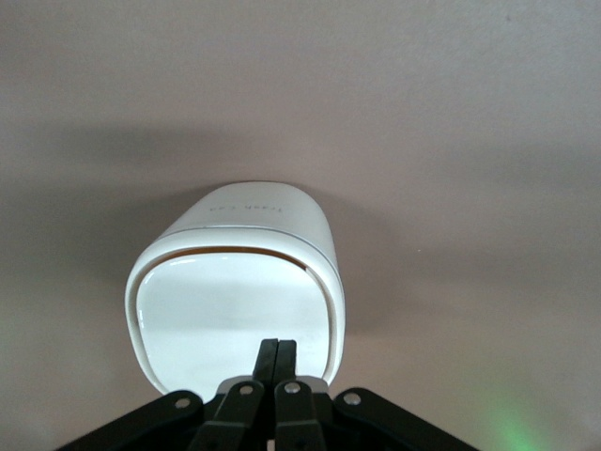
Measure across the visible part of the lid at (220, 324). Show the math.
Actual span ~ 10.8 cm
Endpoints: (139, 328), (328, 320)
Apparent span = sqrt((328 - 139)**2 + (328 - 320)**2) = 189 px
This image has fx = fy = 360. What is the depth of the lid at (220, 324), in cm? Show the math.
Distance = focal length * actual span / apparent span = 360 * 10.8 / 189 = 20.6 cm
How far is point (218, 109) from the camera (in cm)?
29.1
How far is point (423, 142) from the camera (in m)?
0.298
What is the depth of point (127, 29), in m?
0.270
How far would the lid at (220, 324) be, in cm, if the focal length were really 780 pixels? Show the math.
Distance = focal length * actual span / apparent span = 780 * 10.8 / 189 = 44.6 cm
